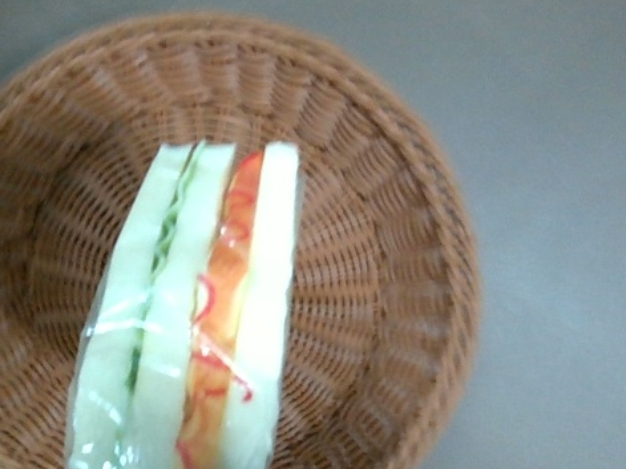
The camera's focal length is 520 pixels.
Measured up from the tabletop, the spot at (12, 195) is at 2.6 cm.
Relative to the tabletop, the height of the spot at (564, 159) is 0.0 cm.
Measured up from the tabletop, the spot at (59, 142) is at 2.1 cm.
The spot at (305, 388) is 1.6 cm above the tabletop.
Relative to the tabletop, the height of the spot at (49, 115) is 3.5 cm.
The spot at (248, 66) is 3.4 cm above the tabletop.
